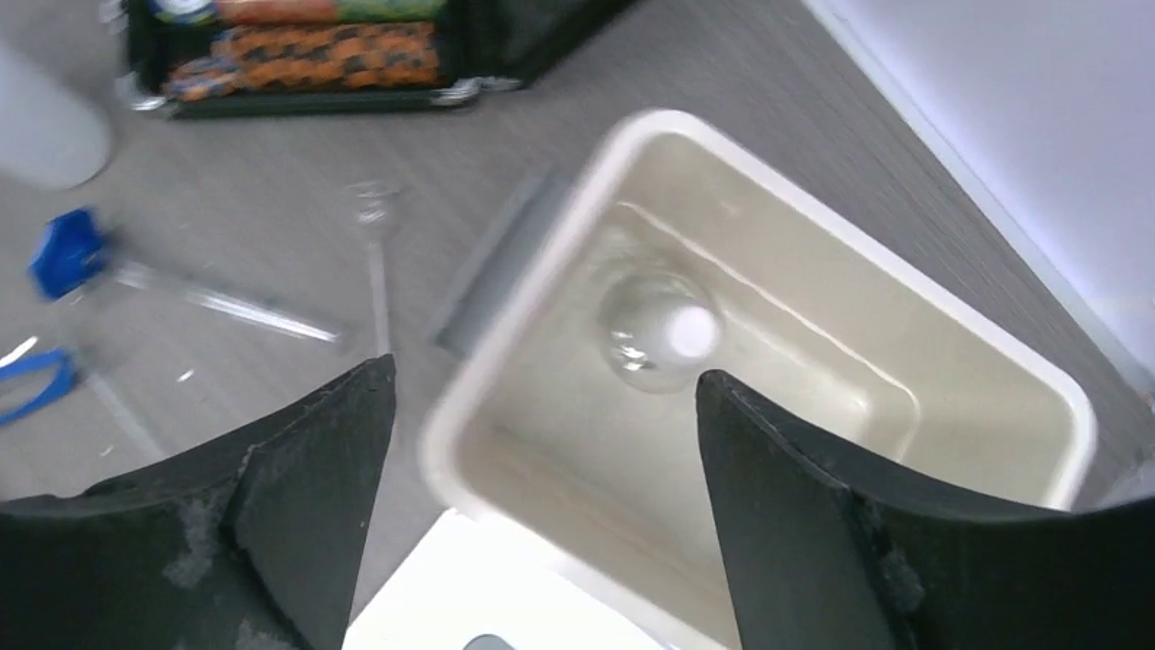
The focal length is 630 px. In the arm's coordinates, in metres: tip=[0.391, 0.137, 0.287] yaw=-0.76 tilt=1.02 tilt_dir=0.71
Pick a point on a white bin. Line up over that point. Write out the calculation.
White bin: at (559, 453)
Going straight down, the gripper lands at: (497, 379)
Gap right in the picture ≈ 0.052 m
Gap up in the picture ≈ -0.049 m
Picture right, in the arm's axes = (cos(yaw), sin(yaw)) = (cos(-0.76), sin(-0.76)) = (0.725, -0.689)
Picture up, in the arm's axes = (-sin(yaw), cos(yaw)) = (0.689, 0.725)
Move = gap right * picture right + gap up * picture up = 0.052 * (0.725, -0.689) + (-0.049) * (0.689, 0.725) = (0.004, -0.071) m
Target = tip + move = (0.391, 0.137) + (0.004, -0.071) = (0.395, 0.066) m
Length of the move = sqrt(0.004^2 + (-0.071)^2) = 0.071 m
Lined up before moving (within 0.02 m)? 0.071 >= 0.02, so no
